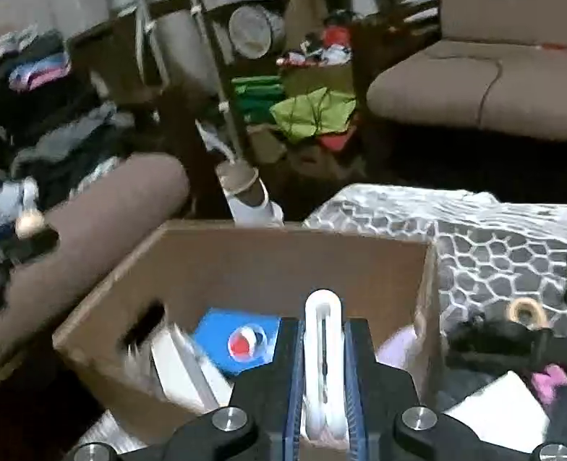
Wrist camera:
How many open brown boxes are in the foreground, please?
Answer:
There is one open brown box in the foreground.
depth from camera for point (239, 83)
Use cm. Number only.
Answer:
183.1
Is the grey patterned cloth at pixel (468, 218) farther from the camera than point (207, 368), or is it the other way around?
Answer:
grey patterned cloth at pixel (468, 218)
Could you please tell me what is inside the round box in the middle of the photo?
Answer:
The box is actually rectangular, and it holds a blue item with a red and white round mark, along with some white and pale purple items.
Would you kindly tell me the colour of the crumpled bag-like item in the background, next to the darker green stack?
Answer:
It is bright lime green.
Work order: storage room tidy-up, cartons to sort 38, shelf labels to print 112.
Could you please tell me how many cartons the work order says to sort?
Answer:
38 cartons
